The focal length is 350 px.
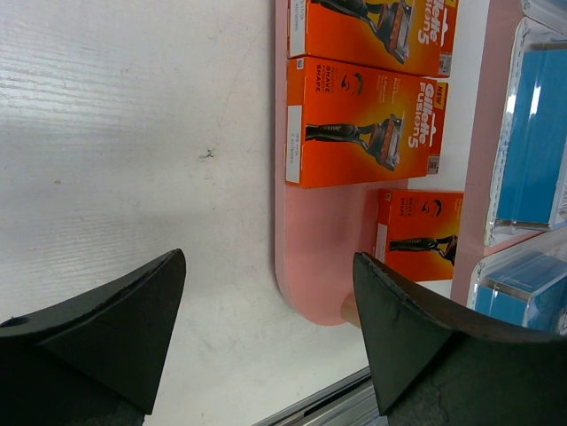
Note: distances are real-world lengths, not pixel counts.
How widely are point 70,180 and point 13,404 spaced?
0.201 m

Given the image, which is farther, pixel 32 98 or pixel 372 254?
pixel 372 254

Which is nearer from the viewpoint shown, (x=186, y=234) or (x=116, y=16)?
(x=116, y=16)

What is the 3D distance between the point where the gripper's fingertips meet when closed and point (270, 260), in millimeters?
194

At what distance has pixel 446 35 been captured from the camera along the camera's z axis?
351mm

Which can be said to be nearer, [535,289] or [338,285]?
[535,289]

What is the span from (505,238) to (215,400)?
0.957 feet

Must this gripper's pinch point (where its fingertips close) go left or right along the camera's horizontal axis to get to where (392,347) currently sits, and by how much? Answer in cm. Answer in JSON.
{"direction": "right", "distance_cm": 3.6}

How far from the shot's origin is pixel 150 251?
26.9 centimetres

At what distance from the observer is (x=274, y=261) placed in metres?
0.343

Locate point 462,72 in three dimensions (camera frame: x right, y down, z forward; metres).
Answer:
(0.253, -0.201, 0.480)

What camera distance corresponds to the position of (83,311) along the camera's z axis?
0.268 feet

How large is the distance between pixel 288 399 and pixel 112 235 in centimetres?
27.9

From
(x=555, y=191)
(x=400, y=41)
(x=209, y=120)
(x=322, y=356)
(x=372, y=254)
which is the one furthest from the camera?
(x=322, y=356)

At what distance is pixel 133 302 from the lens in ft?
0.321

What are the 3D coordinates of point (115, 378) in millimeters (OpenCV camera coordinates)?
(-42, 41, 88)

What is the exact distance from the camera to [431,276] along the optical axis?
1.277 feet

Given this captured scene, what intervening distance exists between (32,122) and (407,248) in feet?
1.121

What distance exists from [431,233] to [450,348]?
1.112 feet

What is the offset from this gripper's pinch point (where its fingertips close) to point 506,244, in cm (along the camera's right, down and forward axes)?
(12.6, -0.2, 3.7)

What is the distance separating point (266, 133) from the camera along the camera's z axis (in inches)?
12.16

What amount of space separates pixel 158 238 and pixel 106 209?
44 millimetres

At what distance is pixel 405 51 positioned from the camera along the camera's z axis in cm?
32.0

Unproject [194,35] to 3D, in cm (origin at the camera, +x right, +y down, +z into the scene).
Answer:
(-6.4, -13.3, 25.4)

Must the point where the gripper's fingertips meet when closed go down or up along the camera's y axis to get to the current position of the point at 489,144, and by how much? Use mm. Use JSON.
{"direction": "up", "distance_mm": 51}

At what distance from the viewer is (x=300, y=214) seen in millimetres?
317

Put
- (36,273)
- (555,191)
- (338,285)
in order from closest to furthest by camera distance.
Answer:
(555,191) → (36,273) → (338,285)
